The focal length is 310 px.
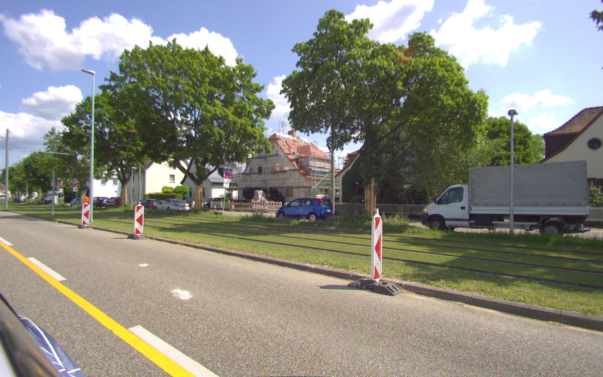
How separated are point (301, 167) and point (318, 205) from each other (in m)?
20.8

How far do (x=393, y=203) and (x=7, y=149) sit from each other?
47758 mm

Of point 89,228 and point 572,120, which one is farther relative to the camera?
point 572,120

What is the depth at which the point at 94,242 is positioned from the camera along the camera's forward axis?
1044 cm

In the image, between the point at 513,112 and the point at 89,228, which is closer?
the point at 513,112

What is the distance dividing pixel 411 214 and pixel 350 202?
7.65m

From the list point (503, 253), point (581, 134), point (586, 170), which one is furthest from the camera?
point (581, 134)

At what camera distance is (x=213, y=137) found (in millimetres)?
24856

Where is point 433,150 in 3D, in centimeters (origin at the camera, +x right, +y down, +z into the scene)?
(940, -248, 2159)

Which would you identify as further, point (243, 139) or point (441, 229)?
point (243, 139)

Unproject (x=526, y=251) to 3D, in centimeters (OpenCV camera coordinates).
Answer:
(655, 177, 895)

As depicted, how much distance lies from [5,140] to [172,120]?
2672cm

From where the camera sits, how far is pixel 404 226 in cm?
1473

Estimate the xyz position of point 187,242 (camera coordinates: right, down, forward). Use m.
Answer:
(-3.50, 1.70, 9.97)

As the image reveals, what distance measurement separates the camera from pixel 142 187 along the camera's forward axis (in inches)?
2407

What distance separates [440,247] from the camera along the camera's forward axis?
966 cm

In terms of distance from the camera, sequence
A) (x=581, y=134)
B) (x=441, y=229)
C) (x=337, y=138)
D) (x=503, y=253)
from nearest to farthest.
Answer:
(x=503, y=253), (x=441, y=229), (x=337, y=138), (x=581, y=134)

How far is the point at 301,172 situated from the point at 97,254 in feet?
100

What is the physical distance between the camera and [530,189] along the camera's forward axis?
39.2 ft

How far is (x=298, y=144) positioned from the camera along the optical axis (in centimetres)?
4424

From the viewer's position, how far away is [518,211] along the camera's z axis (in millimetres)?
12117

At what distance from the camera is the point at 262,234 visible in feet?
42.3

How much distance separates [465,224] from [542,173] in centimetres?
330
